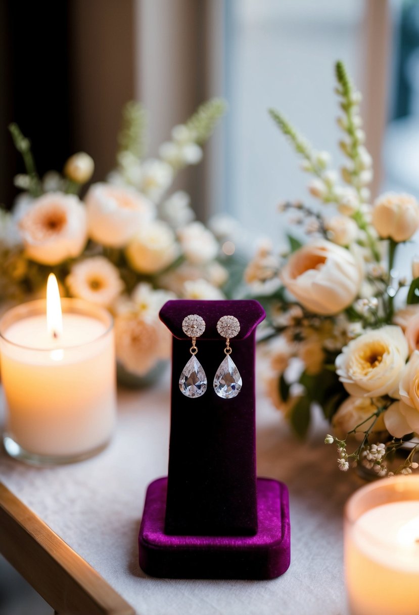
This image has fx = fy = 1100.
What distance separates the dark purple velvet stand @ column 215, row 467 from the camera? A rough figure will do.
Approximately 473 mm.
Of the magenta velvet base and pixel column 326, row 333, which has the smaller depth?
The magenta velvet base.
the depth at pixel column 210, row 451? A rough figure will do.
Approximately 473 mm.
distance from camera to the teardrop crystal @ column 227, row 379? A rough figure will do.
Approximately 462 mm.
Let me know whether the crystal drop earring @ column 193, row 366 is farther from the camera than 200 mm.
Yes.
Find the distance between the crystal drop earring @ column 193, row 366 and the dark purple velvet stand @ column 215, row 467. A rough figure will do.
Approximately 47 mm.
